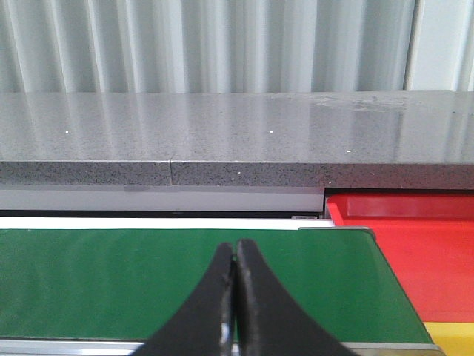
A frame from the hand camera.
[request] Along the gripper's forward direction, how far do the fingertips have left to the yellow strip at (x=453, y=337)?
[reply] 137mm.
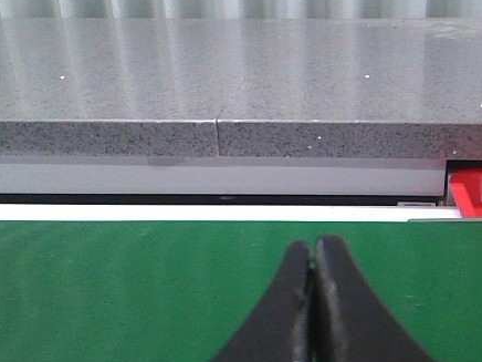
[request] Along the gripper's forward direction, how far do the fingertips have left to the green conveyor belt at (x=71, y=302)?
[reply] 162mm.
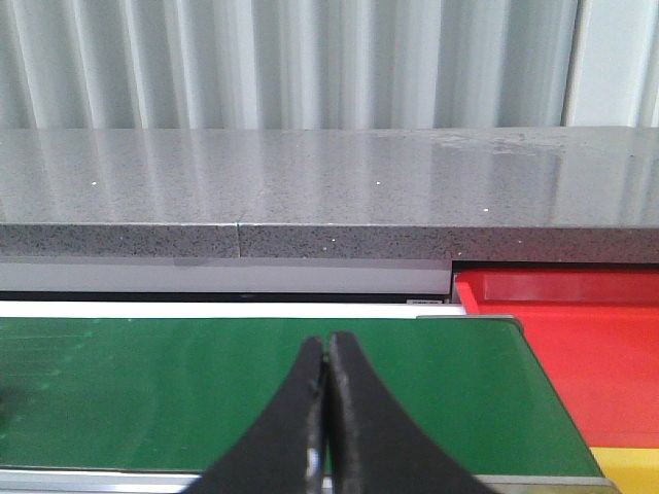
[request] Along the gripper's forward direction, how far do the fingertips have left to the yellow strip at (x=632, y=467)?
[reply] 138mm.
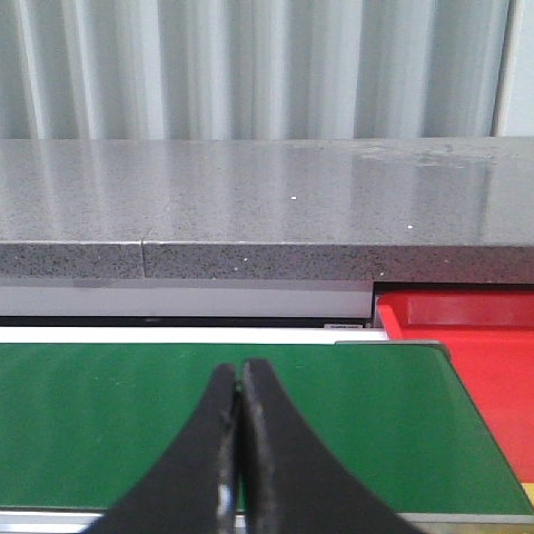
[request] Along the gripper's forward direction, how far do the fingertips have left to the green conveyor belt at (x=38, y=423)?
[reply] 163mm.
